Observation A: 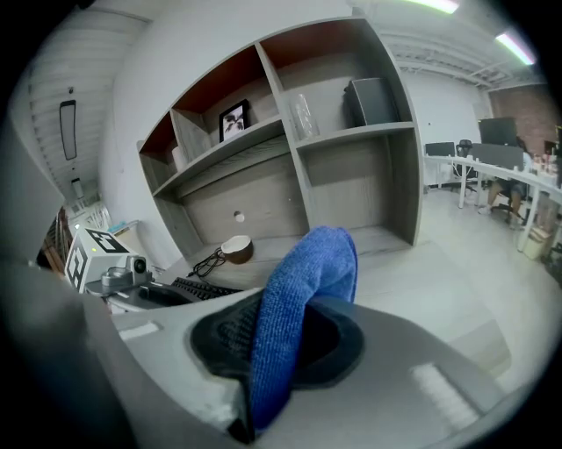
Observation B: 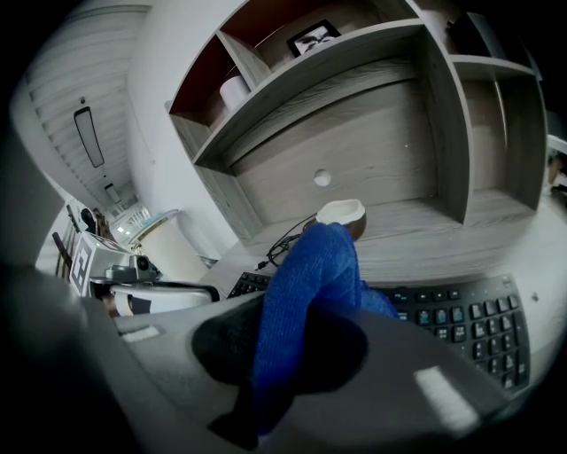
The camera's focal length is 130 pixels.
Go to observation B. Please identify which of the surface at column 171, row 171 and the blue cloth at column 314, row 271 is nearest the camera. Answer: The closer one is the blue cloth at column 314, row 271.
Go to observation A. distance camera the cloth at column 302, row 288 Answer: 7.4 cm.
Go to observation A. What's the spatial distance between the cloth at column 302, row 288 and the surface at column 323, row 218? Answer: Around 37.8 cm.
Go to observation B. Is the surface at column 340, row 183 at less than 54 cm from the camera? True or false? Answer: True
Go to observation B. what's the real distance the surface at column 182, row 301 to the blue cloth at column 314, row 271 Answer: Around 11.8 cm.
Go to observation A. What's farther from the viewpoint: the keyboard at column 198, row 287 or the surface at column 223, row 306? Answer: The keyboard at column 198, row 287 is the more distant one.
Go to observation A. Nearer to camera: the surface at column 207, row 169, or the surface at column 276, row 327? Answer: Should be the surface at column 276, row 327.
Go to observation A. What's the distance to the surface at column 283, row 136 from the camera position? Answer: Depth: 33.1 cm.
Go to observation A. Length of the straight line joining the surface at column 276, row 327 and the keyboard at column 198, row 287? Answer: Somewhere around 34.7 cm.
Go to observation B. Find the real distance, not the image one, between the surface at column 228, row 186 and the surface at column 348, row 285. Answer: approx 49.3 cm
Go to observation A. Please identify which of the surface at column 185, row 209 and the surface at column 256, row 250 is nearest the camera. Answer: Should be the surface at column 256, row 250.
